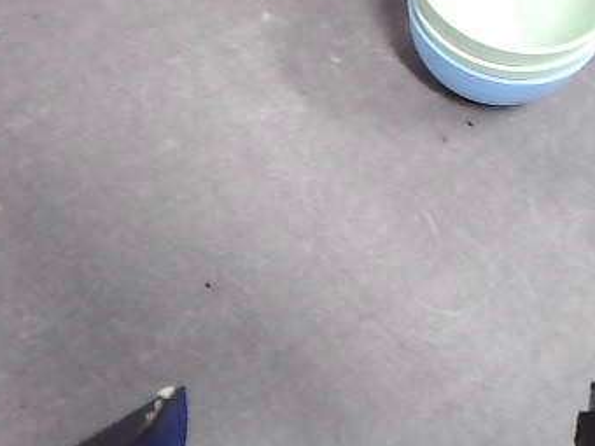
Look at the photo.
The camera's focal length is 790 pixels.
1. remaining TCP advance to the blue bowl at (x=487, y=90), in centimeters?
43.6 centimeters
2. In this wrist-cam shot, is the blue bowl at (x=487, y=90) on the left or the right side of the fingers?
Right
